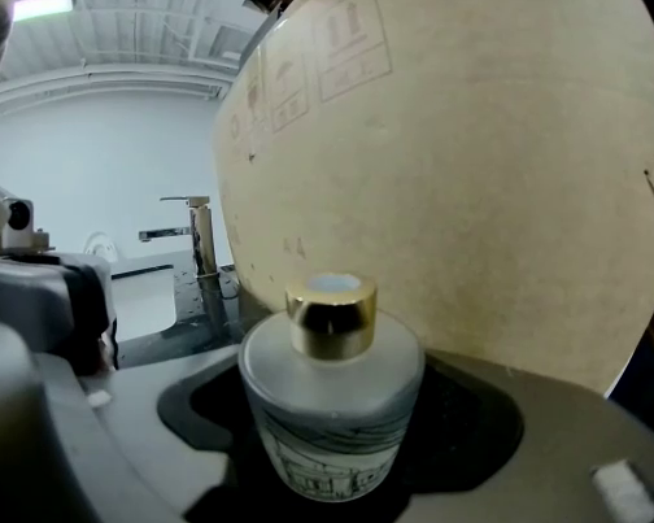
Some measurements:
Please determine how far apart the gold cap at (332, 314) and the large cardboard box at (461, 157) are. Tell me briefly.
About 3.1 inches, straight-line.

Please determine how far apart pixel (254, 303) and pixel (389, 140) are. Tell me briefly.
About 10.6 inches, straight-line.

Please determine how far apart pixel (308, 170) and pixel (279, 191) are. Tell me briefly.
About 1.8 inches, straight-line.

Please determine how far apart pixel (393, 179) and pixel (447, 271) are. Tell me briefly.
About 2.0 inches, straight-line.

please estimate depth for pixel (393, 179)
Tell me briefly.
I'd say 3.4 inches.

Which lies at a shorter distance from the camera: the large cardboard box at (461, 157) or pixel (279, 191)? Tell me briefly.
The large cardboard box at (461, 157) is nearer the lens.

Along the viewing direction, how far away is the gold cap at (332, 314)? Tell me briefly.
Roughly 2.7 inches from the viewpoint.

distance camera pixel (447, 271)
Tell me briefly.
Depth: 3.3 inches.

